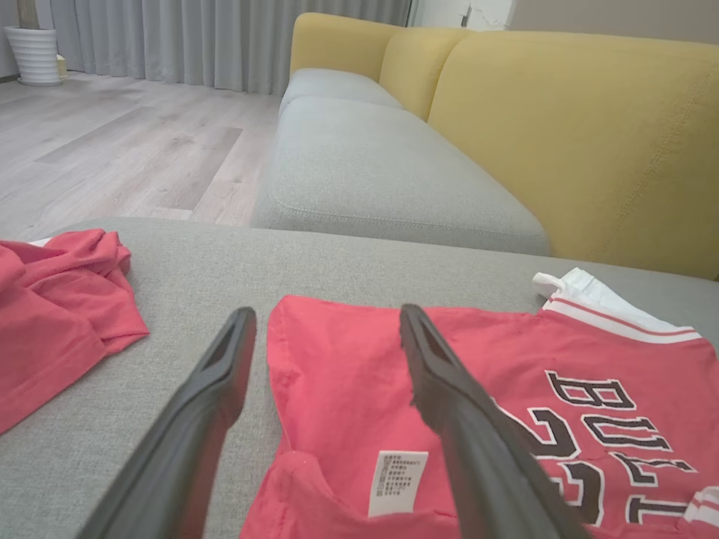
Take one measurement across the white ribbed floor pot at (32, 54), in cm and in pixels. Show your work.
True span ≈ 28.7 cm
Opposite edges: (15, 57), (57, 52)
Span in the image = √((57 − 15)² + (57 − 52)²) = 42 px
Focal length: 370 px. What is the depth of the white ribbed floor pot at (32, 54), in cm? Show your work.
Depth = focal length × true span ÷ span in the image = 370 × 28.7 ÷ 42 = 252.8 cm
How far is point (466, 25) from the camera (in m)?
1.97
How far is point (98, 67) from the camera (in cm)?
327.2
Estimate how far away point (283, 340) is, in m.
0.28
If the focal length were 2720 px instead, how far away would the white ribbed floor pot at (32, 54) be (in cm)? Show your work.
Depth = focal length × true span ÷ span in the image = 2720 × 28.7 ÷ 42 = 1858.7 cm
